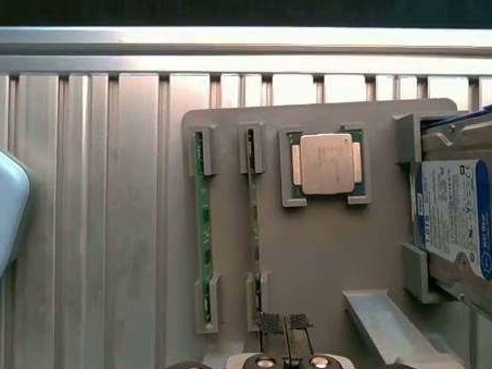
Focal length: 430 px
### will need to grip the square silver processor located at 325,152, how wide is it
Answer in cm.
3.8 centimeters.

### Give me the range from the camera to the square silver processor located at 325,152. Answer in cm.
30.8 centimeters.

